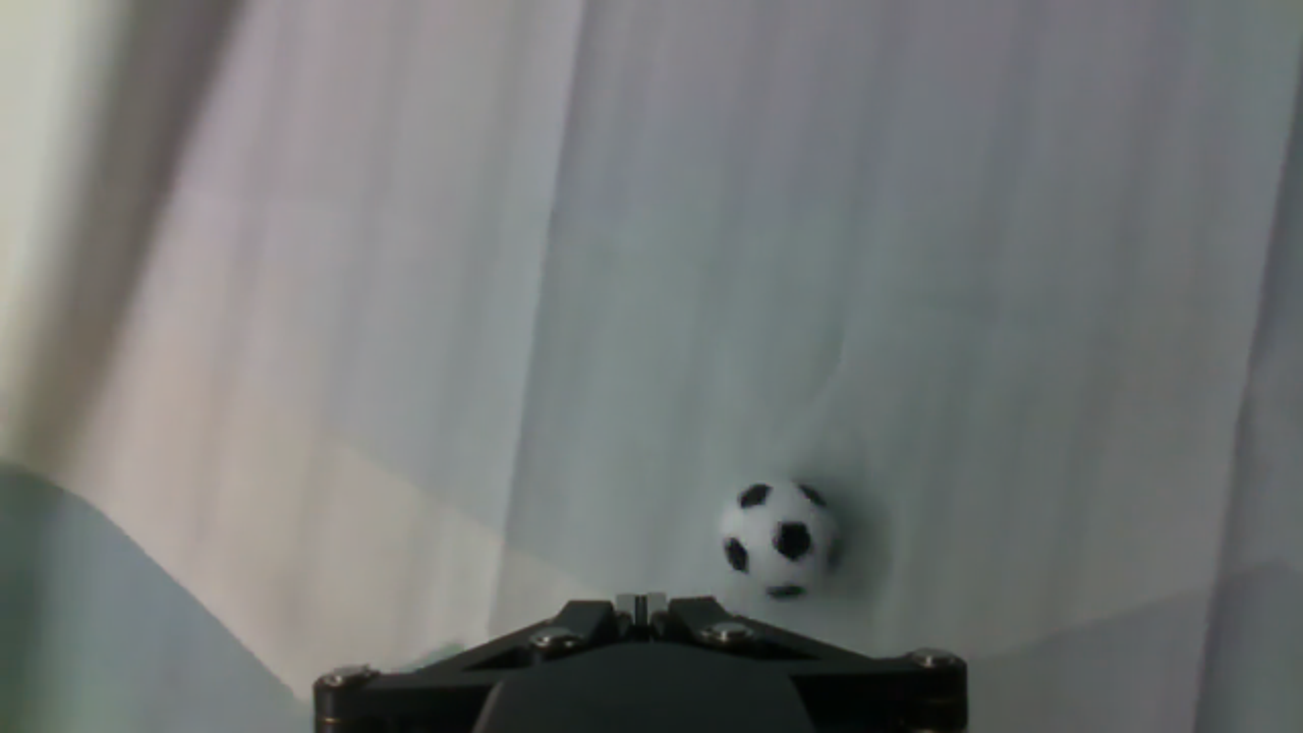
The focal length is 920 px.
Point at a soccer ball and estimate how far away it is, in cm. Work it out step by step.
Location: (776, 526)
Endpoints: (779, 481), (779, 597)
Size in the image = 597 - 481 = 116 px
Real size ≈ 3.6 cm
Distance from the camera = focal length · real size / size in the image = 920 · 3.6 / 116 = 28.6 cm
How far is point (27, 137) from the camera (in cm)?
31.7
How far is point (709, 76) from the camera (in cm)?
29.5
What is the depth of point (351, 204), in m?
0.308
